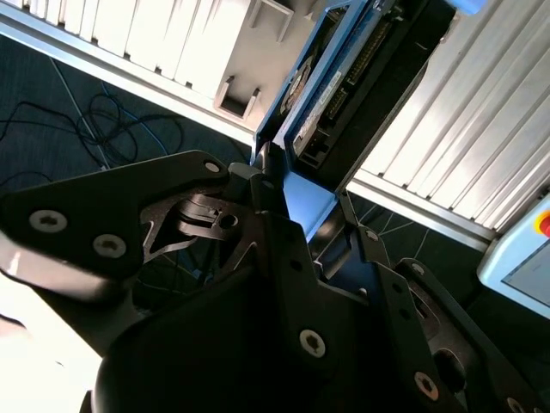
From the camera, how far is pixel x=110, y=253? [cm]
6.8 cm.
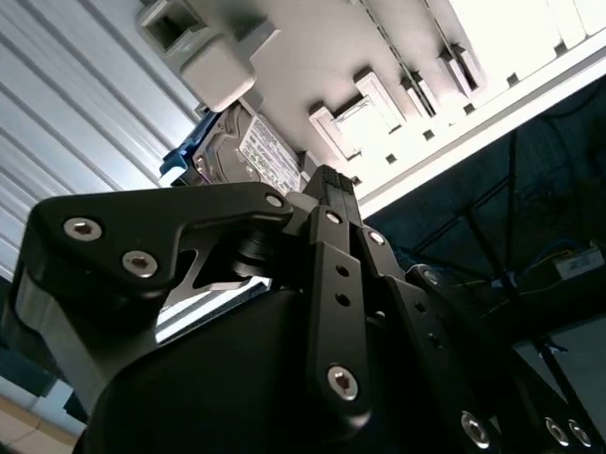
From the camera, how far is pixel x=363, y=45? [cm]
30.7 cm.
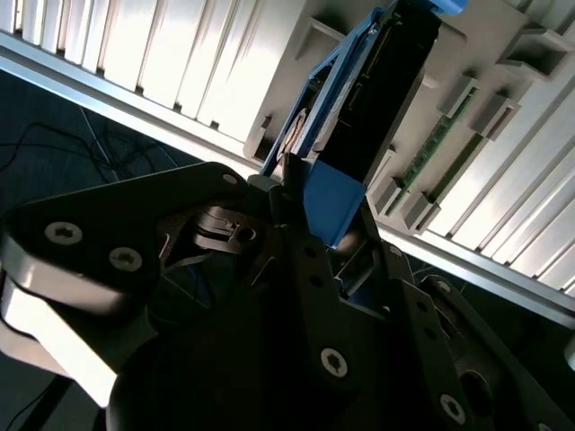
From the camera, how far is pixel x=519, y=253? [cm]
39.7 cm.
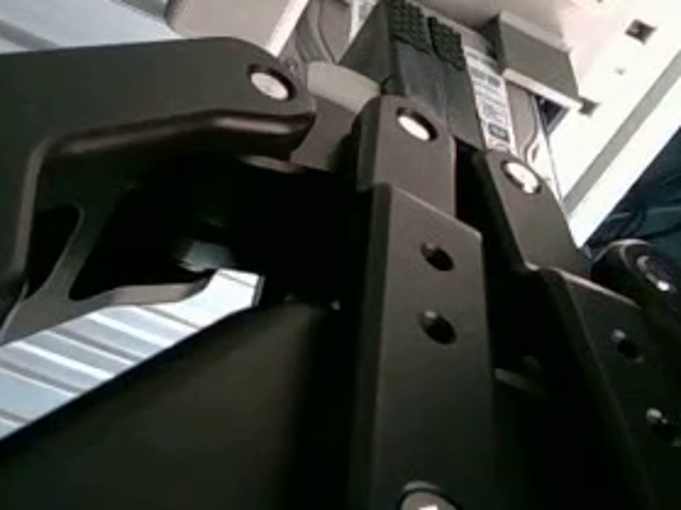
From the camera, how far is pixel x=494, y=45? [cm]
35.9 cm.
